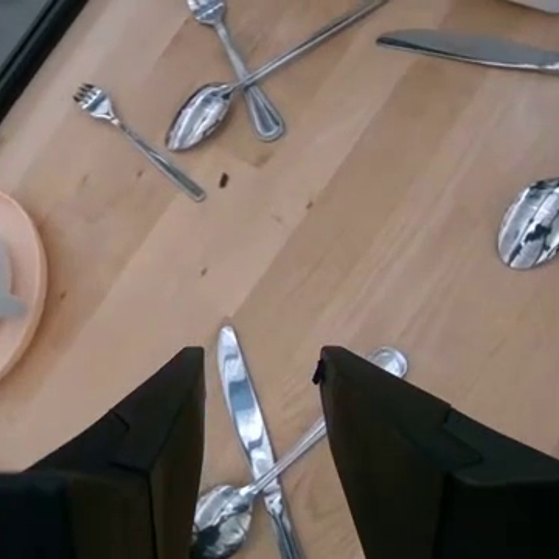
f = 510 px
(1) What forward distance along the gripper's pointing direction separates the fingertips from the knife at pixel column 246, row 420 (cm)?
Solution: 17.0 cm
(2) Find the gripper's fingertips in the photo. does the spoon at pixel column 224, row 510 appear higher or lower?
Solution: lower
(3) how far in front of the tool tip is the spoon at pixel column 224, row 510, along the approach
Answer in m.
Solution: 0.139 m
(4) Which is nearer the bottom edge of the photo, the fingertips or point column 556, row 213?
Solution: the fingertips
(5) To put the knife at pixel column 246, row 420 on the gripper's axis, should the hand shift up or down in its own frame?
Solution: down
